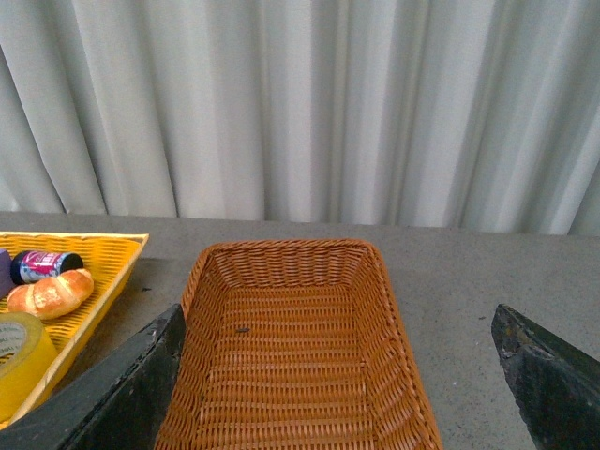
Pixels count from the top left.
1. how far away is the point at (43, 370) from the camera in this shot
36.8 centimeters from the camera.
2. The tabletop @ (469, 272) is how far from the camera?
The depth is 58.6 centimeters.
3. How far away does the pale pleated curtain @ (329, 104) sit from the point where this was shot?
Estimated at 63.7 centimeters.
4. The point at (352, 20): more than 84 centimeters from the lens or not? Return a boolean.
False
